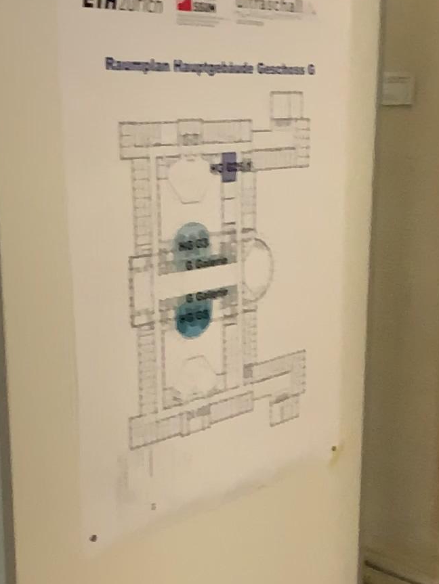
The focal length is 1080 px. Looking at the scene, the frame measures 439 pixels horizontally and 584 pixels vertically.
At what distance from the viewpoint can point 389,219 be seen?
9.68ft

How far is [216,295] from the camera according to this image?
2436mm

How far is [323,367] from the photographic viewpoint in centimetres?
279

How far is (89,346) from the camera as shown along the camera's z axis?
2.17m

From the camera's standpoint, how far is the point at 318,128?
2.65m

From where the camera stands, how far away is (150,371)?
230 centimetres

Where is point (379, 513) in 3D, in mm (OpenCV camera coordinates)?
(461, 639, 3059)

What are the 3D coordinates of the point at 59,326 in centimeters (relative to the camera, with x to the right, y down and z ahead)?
(-31, 7, 212)

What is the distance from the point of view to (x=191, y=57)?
2293 millimetres

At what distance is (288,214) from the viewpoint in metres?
2.60

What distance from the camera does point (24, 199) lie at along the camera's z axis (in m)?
2.01
